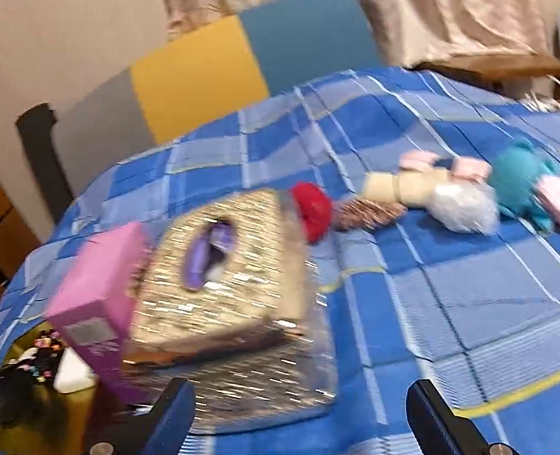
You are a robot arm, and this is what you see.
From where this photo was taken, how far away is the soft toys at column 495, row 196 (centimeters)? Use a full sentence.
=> Measured from the camera, the soft toys at column 495, row 196 is 28.4 centimeters away.
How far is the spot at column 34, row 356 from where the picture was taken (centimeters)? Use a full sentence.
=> The distance from the camera to the spot at column 34, row 356 is 32.8 centimeters.
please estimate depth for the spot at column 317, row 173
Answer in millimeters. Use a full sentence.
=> The depth of the spot at column 317, row 173 is 525 millimeters.
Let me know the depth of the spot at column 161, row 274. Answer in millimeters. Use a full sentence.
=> Along the camera's viewing axis, the spot at column 161, row 274 is 223 millimeters out.
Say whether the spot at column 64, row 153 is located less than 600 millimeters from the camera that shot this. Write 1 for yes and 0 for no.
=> 0
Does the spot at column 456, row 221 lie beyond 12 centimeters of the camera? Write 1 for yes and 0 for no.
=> 1
